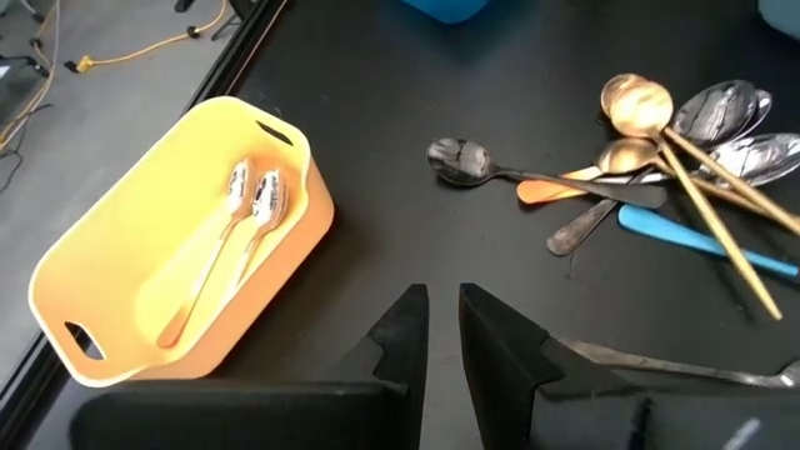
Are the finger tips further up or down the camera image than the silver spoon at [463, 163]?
down

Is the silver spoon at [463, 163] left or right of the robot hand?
right

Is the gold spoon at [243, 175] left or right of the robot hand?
left

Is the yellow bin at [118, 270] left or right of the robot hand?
left

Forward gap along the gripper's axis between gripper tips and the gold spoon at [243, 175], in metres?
0.252 m

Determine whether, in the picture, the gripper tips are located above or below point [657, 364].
above

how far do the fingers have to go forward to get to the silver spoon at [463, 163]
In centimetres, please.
21.0 cm

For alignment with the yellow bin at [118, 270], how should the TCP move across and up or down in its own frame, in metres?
0.249 m left, then 0.091 m down

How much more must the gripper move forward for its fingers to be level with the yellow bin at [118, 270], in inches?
8.1 in

